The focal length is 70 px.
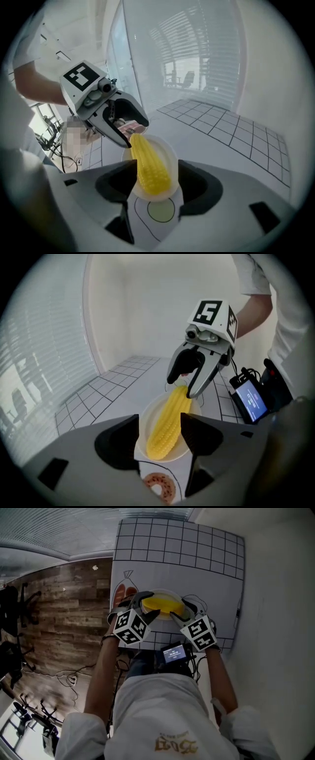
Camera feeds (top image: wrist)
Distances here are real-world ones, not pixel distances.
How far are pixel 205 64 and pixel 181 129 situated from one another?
1.109 ft

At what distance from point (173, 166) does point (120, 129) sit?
258 mm

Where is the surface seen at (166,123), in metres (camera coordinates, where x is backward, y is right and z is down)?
(-0.274, 0.036, -0.002)

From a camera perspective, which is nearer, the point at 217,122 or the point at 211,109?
the point at 217,122

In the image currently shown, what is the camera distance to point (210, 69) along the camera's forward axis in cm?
25.6

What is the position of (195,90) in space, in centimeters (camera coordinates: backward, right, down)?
(-38.1, 21.9, -19.7)

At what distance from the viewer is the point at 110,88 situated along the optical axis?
130mm

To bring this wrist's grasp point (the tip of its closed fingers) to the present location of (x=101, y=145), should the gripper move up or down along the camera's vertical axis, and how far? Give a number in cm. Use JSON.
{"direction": "down", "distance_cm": 2.9}

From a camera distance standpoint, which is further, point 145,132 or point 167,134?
point 145,132

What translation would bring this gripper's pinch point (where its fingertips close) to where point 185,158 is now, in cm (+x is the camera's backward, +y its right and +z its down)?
(-4.6, 7.1, 2.5)

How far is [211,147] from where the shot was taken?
0.520ft

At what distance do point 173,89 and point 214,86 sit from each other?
281mm

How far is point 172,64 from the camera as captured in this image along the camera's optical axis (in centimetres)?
40.4

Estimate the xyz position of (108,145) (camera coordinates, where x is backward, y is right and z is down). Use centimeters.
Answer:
(-23.1, -17.6, 7.8)

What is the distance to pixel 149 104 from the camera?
92.4cm

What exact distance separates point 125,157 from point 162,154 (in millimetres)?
92

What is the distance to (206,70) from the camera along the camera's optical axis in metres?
0.27

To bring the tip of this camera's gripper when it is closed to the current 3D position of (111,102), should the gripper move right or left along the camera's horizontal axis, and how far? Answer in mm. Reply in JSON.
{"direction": "left", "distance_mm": 98}

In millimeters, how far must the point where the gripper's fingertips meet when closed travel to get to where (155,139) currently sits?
101

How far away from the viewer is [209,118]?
0.826ft

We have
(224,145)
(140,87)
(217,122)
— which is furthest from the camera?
(140,87)

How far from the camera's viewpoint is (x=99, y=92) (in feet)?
0.39

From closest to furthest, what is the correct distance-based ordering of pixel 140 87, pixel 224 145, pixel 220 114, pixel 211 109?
pixel 224 145 < pixel 220 114 < pixel 211 109 < pixel 140 87

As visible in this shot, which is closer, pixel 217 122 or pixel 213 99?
pixel 217 122

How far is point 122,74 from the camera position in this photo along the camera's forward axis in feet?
4.04

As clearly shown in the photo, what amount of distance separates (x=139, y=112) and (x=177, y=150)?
5.13 inches

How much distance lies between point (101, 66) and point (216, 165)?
4225 mm
